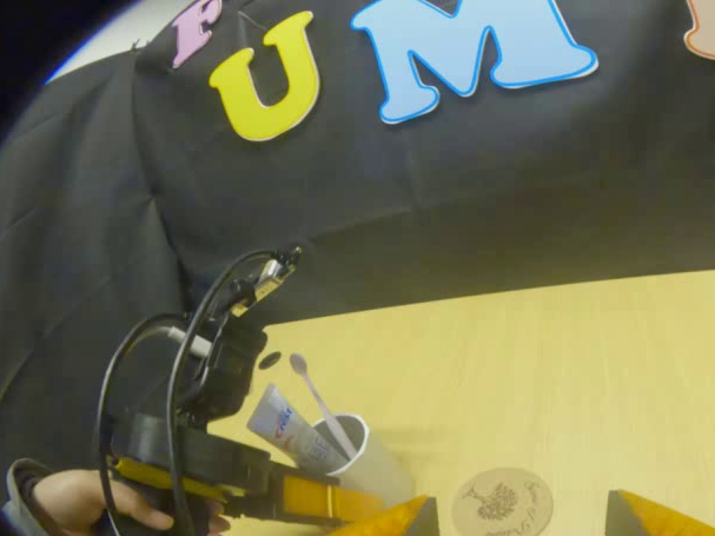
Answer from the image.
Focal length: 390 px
depth of the surface at 703,204	14.3 inches
depth of the coaster @ 502,508	9.3 inches
far object the surface at 503,251 vs the cup @ 366,456	the surface at 503,251
front-most of the surface at 239,430, the surface at 699,464	the surface at 699,464
closest to lens, the surface at 445,97 or the surface at 699,246	the surface at 699,246
